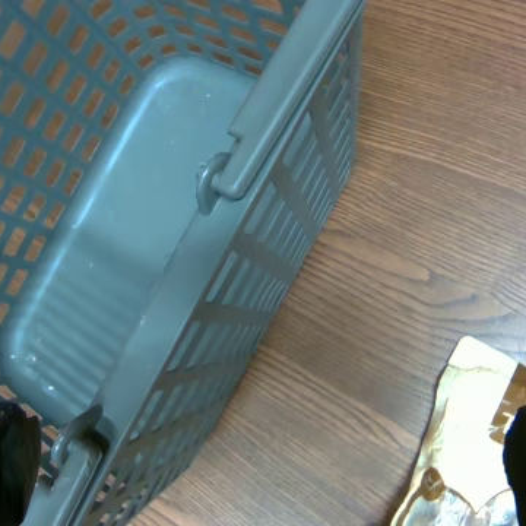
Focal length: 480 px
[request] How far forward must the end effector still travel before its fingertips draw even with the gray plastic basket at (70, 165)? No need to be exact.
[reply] ~14 in
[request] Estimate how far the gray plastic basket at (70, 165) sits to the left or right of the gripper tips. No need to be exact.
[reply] left 7 in
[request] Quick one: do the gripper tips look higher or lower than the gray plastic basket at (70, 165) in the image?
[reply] lower
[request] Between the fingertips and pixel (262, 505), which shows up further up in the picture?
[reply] the fingertips
